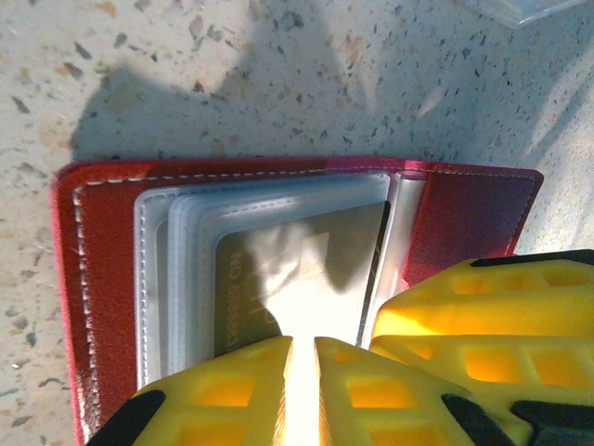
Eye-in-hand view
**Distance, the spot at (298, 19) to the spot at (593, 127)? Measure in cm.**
Approx. 26 centimetres.

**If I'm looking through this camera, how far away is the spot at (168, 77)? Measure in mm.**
Approx. 63 millimetres.

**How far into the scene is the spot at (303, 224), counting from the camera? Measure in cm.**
Approx. 8 centimetres.

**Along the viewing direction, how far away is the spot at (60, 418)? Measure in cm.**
Approx. 7 centimetres.

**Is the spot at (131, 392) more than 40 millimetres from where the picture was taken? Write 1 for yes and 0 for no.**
1

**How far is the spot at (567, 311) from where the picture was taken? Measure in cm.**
Approx. 9 centimetres.

